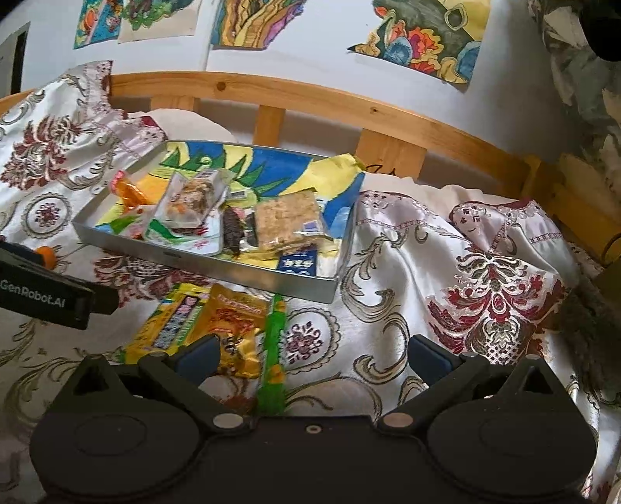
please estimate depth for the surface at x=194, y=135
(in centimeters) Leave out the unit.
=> 45.7
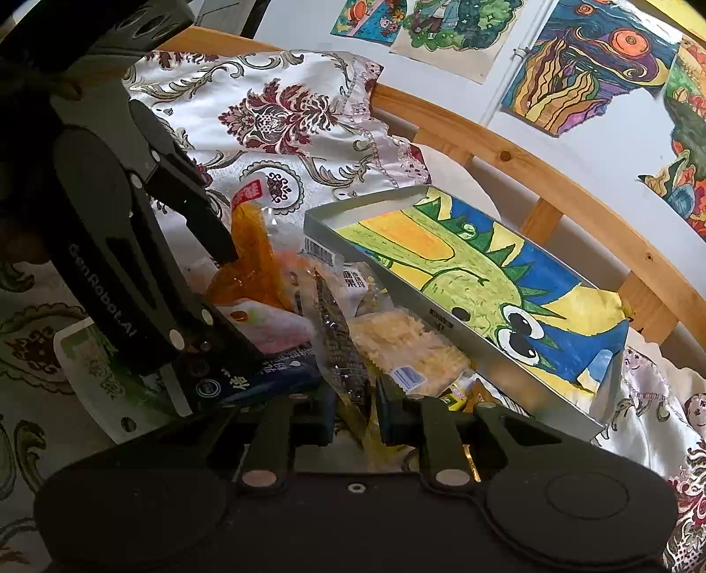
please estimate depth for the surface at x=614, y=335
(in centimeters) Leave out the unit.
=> 29.8
